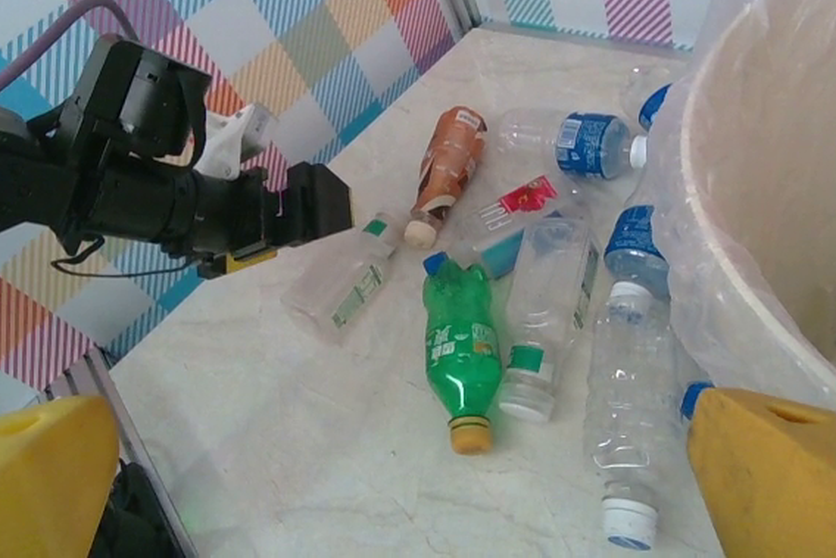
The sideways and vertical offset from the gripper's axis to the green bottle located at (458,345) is 0.050m right and 0.230m down.
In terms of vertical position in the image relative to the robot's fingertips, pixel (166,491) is further down.
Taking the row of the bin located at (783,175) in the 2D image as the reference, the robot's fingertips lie below it.
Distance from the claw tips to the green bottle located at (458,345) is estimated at 0.379m.
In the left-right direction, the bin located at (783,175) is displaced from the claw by 0.190m right.
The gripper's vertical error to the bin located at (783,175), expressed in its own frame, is 0.038m down.
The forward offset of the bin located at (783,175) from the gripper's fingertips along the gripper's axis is 0.193m.
